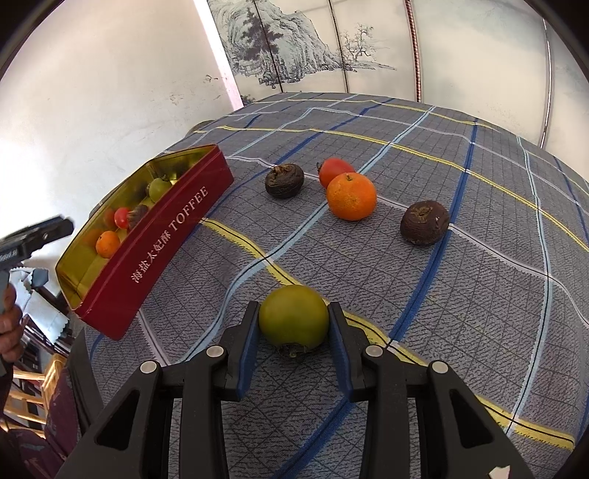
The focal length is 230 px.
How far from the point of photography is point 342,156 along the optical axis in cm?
25.0

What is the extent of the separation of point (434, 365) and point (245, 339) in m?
0.076

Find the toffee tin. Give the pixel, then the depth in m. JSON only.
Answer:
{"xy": [162, 236], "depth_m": 0.183}

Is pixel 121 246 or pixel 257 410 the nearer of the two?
pixel 257 410

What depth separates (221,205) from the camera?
232 mm

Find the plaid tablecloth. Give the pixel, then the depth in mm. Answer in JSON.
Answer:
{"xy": [479, 295], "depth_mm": 109}

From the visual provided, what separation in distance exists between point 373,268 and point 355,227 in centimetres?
4.1

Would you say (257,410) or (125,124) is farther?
(125,124)

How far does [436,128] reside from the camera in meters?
0.274

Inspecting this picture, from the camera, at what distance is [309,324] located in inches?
3.97

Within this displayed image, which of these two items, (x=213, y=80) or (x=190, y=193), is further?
(x=213, y=80)

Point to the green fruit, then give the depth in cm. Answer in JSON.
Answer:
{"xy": [293, 317], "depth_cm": 10.1}

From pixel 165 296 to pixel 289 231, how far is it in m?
0.118

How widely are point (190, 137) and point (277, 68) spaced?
1.037 metres

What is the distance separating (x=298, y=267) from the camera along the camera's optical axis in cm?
15.7

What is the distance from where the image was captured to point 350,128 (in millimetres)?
306

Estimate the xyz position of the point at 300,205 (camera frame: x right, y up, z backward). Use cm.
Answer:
(0.7, 4.1, -20.3)

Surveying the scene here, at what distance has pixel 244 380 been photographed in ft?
0.229

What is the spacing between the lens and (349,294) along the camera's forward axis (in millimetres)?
135

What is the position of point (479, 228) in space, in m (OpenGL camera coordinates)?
(0.156, 0.019, -0.141)
